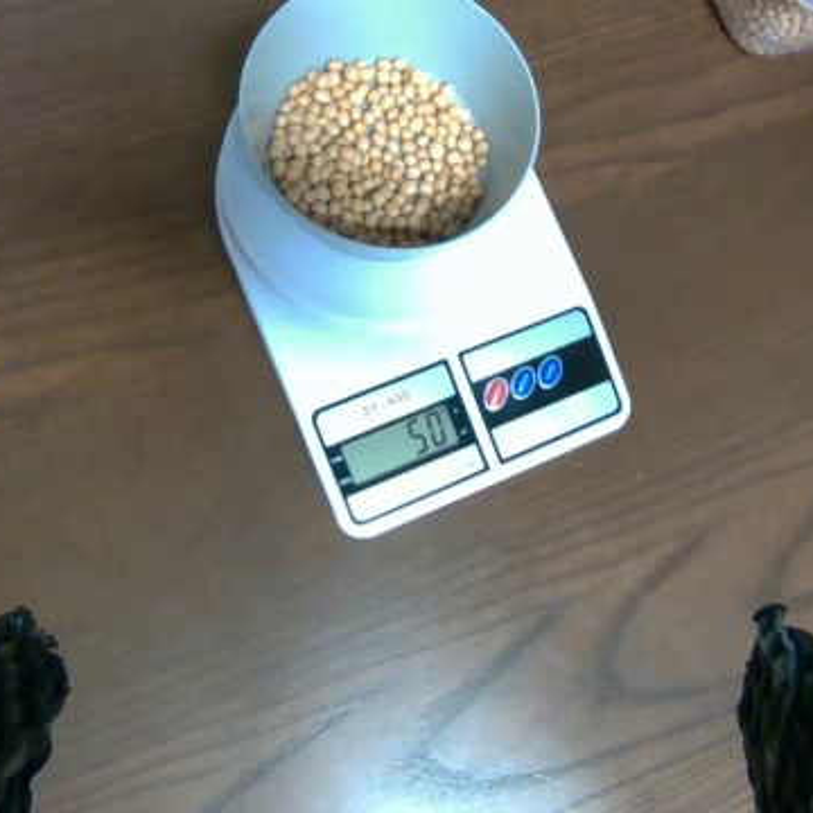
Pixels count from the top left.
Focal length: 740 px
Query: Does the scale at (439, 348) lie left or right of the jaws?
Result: right
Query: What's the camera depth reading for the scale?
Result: around 339 millimeters
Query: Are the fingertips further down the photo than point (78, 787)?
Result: no
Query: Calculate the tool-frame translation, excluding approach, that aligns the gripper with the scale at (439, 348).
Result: right 14 millimeters / down 53 millimeters
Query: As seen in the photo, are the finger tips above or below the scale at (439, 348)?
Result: below
